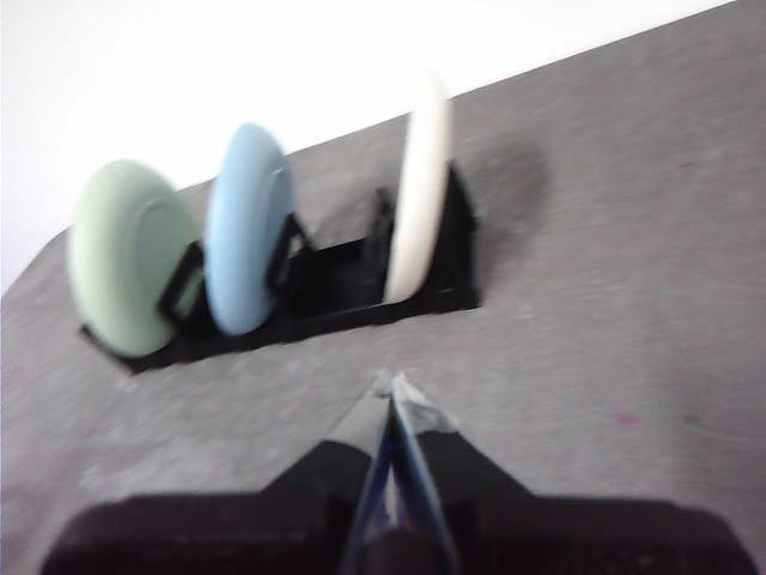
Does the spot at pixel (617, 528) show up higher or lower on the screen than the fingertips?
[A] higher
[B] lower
B
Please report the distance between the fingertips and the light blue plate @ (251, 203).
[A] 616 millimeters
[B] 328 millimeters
B
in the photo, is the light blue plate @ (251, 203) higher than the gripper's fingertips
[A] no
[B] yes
B
